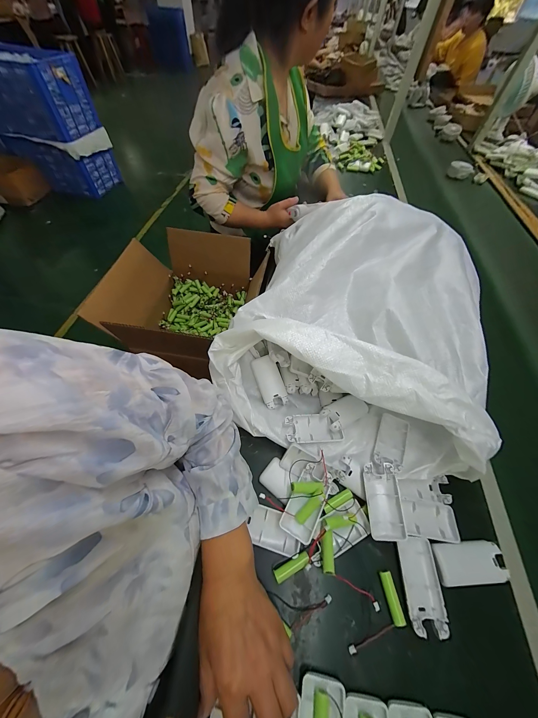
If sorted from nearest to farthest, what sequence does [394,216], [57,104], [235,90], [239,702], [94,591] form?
[94,591], [239,702], [394,216], [235,90], [57,104]

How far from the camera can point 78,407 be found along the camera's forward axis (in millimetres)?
131

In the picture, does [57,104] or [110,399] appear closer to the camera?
[110,399]

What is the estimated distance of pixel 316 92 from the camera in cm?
165.4

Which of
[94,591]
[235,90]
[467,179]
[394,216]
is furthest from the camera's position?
[467,179]

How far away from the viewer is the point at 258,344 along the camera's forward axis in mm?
482

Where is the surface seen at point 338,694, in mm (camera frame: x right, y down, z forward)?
(73, 353, 254)

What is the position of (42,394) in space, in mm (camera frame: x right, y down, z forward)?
(-112, 18, 119)

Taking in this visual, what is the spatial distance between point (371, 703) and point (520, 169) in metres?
1.661

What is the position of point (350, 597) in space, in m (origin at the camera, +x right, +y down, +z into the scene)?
(0.102, 0.299, 0.303)

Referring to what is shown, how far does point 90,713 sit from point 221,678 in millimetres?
108

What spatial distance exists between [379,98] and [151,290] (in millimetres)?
2353

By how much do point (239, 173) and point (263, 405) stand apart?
0.678 metres

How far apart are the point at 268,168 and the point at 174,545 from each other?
2.919ft

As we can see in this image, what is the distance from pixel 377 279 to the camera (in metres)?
0.400

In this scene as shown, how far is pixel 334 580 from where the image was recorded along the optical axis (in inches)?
12.27

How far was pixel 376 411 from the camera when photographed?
1.422 ft

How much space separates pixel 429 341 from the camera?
0.356m

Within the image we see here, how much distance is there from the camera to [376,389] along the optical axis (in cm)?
33.2

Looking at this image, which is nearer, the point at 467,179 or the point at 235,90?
the point at 235,90

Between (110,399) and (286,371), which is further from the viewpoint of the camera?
(286,371)

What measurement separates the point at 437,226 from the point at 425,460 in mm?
404

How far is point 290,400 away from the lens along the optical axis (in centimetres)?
44.1
